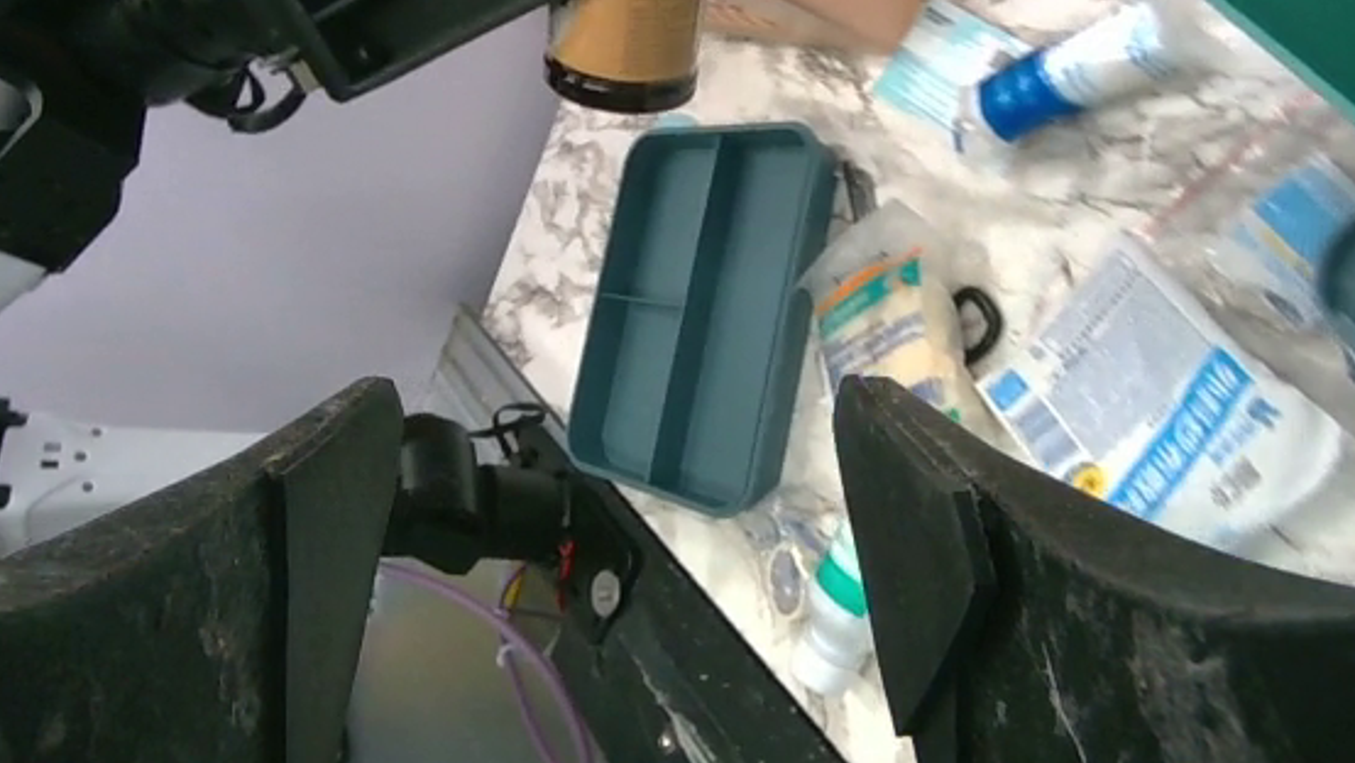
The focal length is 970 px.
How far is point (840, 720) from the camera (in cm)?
44.3
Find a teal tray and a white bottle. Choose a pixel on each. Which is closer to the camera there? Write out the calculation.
Teal tray: at (698, 328), depth ≈ 56.4 cm
White bottle: at (835, 646), depth ≈ 41.3 cm
Compare the depths: 41.3 < 56.4
Answer: white bottle
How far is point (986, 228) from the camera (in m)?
0.438
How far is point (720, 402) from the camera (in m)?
0.549
